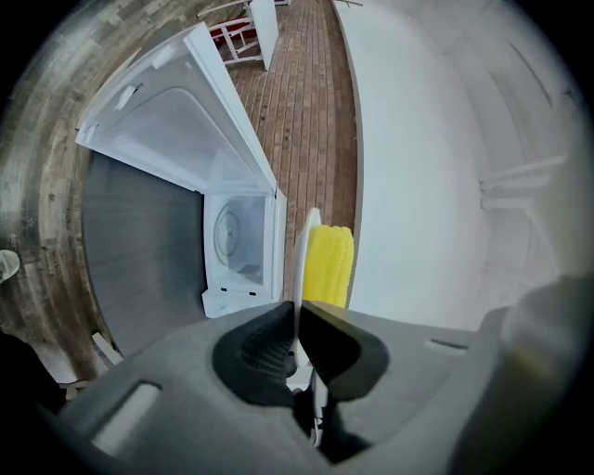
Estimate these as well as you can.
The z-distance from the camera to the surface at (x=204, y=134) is 132mm.
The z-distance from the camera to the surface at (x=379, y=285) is 784mm.
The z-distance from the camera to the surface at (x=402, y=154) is 676mm.
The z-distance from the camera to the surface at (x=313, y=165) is 823mm.
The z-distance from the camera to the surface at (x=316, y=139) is 800mm.
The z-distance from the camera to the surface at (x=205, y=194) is 381mm.
